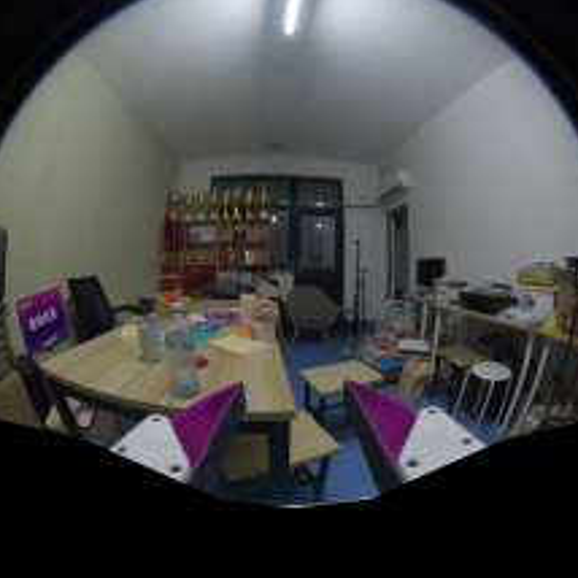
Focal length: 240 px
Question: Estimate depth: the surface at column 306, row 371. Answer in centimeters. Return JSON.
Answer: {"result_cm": 140.5}

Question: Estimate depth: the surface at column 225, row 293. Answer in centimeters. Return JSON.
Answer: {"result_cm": 269.0}

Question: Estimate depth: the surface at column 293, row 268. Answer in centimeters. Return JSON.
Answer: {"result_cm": 406.0}

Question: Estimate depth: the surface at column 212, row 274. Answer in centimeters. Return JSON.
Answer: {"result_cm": 372.0}

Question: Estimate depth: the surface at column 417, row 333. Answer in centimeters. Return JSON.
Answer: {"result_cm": 264.5}

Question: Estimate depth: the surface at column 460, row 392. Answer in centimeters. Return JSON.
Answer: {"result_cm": 115.3}

